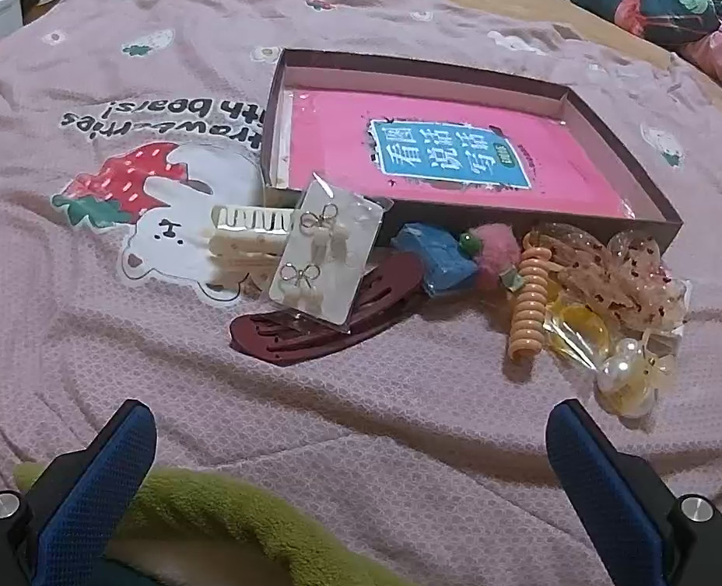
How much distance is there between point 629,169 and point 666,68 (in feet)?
2.222

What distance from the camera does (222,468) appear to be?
0.625 ft

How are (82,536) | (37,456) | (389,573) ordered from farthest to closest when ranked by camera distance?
(37,456) > (389,573) > (82,536)

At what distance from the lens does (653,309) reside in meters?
0.247

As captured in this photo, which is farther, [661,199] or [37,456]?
[661,199]

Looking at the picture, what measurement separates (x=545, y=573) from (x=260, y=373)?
158mm

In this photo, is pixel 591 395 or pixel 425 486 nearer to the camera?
pixel 425 486

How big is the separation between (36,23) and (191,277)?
1.910 ft

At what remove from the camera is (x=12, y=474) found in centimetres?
16.1

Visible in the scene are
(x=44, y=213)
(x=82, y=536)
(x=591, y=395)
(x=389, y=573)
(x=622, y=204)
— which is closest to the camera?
(x=82, y=536)

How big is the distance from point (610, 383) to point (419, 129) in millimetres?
263

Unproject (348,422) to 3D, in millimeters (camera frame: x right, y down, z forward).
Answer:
(-5, 57, 207)

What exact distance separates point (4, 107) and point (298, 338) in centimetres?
38.8

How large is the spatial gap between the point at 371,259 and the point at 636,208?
0.808 feet

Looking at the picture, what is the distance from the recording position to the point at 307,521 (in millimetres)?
130

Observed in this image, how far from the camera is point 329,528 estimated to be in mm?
185

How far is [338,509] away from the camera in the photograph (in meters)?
0.189

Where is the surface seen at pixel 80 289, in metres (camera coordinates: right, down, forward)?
(-0.152, -0.001, 0.228)

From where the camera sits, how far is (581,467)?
9.2 centimetres

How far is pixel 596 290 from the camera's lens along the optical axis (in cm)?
25.0

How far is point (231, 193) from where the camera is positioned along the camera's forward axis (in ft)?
1.035

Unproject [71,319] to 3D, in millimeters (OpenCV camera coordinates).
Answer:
(-150, 15, 216)

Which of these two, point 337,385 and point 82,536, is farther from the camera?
point 337,385
